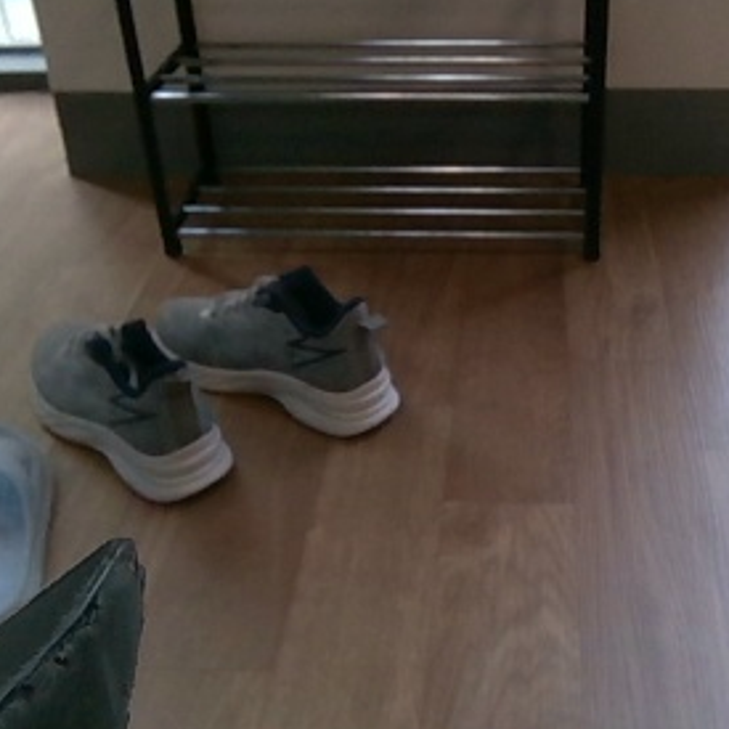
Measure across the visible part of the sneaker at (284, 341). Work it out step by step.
Real span ≈ 12.0 cm
Endpoints: (265, 394), (310, 272)
Apparent span = √((310 - 265)² + (394 - 272)²) = 130 px
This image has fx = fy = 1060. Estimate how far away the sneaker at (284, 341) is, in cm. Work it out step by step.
Distance from the camera = focal length × real span / apparent span = 1060 × 12.0 / 130 = 97.8 cm
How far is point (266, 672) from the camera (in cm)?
74.1
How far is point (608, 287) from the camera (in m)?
1.196
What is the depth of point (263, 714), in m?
0.711
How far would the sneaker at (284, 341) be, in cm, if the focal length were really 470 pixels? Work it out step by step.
Distance from the camera = focal length × real span / apparent span = 470 × 12.0 / 130 = 43.4 cm
